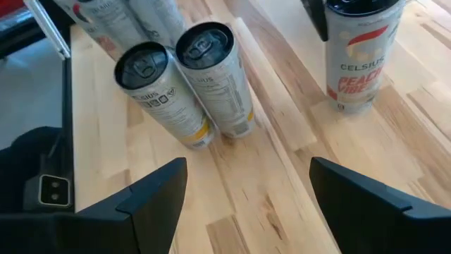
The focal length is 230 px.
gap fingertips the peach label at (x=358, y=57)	162 mm
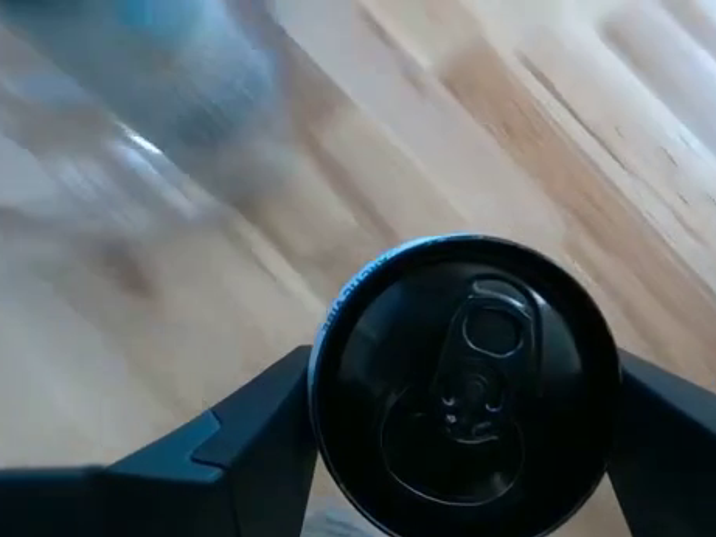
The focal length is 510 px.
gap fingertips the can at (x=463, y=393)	23 mm
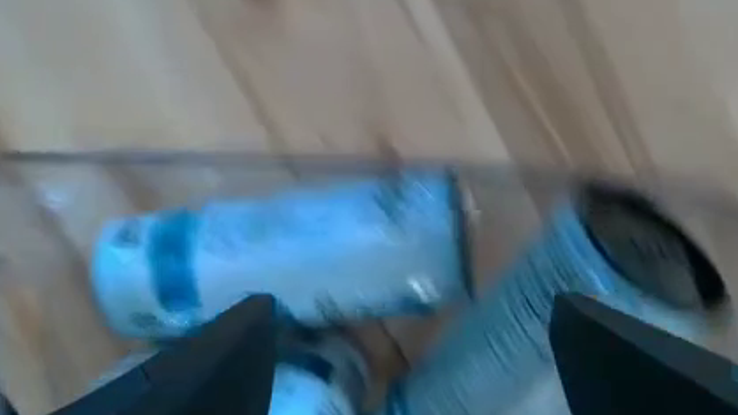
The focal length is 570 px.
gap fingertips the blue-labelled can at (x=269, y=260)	119 mm
